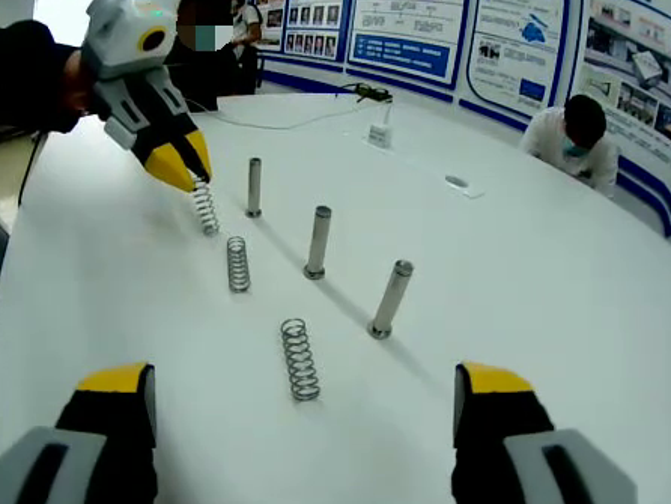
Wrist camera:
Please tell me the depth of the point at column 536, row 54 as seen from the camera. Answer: About 143.0 centimeters.
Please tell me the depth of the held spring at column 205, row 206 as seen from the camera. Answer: About 25.3 centimeters.
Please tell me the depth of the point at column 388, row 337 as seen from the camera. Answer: About 20.9 centimeters.
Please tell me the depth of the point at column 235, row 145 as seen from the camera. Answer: About 46.2 centimeters.
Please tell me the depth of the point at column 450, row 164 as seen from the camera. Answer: About 55.0 centimeters.
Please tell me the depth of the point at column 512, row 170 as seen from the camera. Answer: About 62.5 centimeters.
